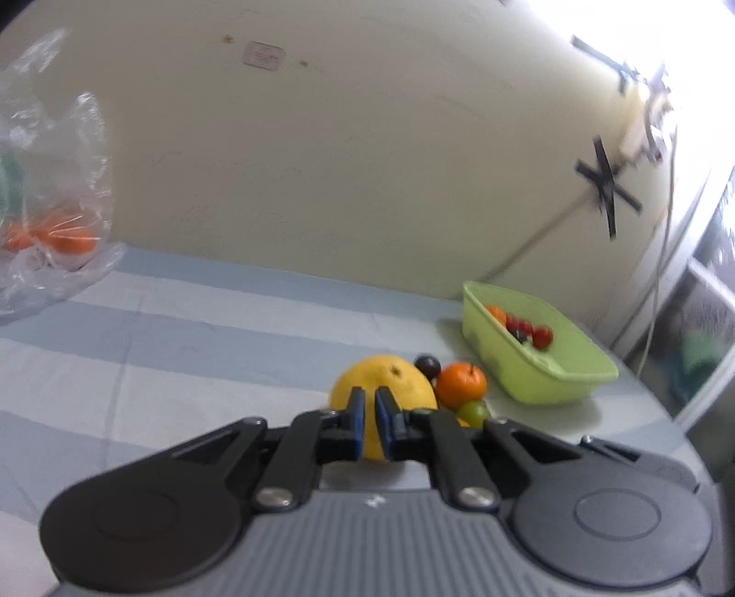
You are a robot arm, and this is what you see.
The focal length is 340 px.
Depth estimate for the spot at pixel <288, 36>, please.
A: 43.0 cm B: 22.3 cm C: 82.9 cm

B: 22.3 cm

dist the spot at pixel <438, 383> to the spot at pixel <288, 36>?
A: 18.1 cm B: 60.5 cm C: 9.9 cm D: 33.1 cm

D: 33.1 cm

From the camera, how far is the spot at pixel <279, 155>?
A: 29.3 cm B: 52.5 cm

A: 29.3 cm

closer one? the spot at pixel <438, 383> / the spot at pixel <480, 280>
A: the spot at pixel <480, 280> B: the spot at pixel <438, 383>

B: the spot at pixel <438, 383>

When you look at this picture and think about how far things are from the camera, which would you say is nearer, the spot at pixel <508, 169> or the spot at pixel <365, 485>?
A: the spot at pixel <365, 485> B: the spot at pixel <508, 169>

A: the spot at pixel <365, 485>

